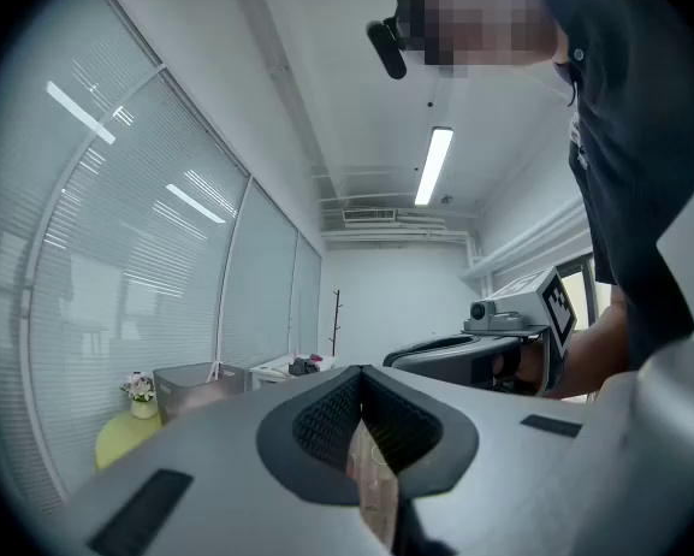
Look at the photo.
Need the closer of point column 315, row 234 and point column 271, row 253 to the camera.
point column 271, row 253
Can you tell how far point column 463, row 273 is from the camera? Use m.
2.89
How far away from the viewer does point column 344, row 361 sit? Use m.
2.82
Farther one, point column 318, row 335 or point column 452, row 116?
point column 318, row 335
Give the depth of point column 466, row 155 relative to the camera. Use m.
1.95
